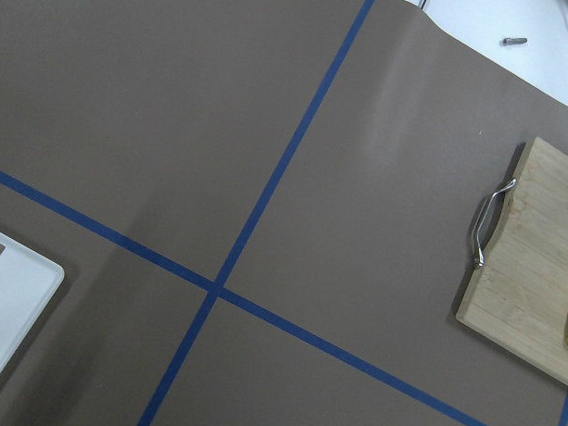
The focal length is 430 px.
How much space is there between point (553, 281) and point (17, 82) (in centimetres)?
59.3

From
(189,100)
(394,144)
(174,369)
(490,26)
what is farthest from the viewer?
(490,26)

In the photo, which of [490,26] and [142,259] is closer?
[142,259]

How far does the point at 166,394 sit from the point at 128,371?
4.0 centimetres

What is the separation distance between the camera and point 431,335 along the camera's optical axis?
17.69 inches

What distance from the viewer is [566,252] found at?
484 mm

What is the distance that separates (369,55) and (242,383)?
0.38 metres

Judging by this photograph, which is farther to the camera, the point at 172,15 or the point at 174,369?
the point at 172,15

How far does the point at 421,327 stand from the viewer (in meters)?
0.45

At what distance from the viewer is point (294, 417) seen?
408 millimetres

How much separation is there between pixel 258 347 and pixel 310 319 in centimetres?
5.9

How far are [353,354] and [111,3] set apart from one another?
43.7cm

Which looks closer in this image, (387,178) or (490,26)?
(387,178)

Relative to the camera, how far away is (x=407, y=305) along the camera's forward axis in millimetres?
450

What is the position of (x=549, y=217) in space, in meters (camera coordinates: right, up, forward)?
(0.302, -0.005, 0.488)

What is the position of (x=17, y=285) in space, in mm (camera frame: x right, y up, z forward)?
(-237, -65, 381)

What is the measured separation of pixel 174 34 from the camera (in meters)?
0.46

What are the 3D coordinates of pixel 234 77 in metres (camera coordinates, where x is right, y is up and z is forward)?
(-0.052, 0.145, 0.459)

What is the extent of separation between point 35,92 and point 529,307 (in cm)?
55.2

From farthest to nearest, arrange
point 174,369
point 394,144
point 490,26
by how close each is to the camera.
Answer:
point 490,26
point 394,144
point 174,369

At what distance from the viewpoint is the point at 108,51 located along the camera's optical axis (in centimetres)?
43.8

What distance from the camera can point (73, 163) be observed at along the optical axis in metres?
0.41

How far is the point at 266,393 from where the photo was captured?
40.7 cm
